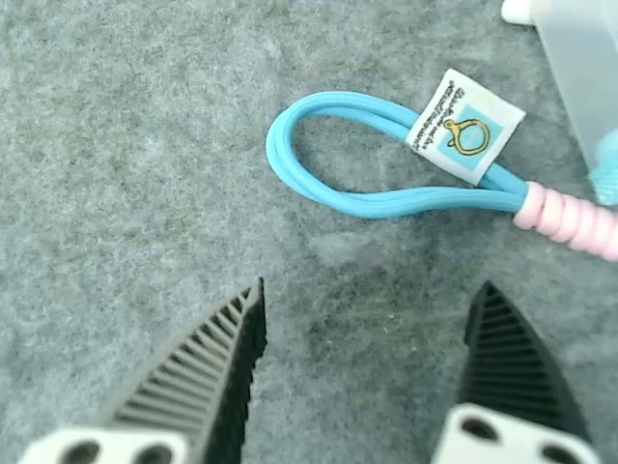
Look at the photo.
Seen from the camera, point [278, 195] lies at a depth of 16.6 cm.
Of point [599, 305] and point [50, 75], the shallower in depth is point [599, 305].
Point [351, 249] has a depth from the camera of 16.1 cm.
From the viewpoint of this photo, point [582, 69] is 15.5 cm away.
From the look of it, point [315, 383] is 15.4 cm from the camera.
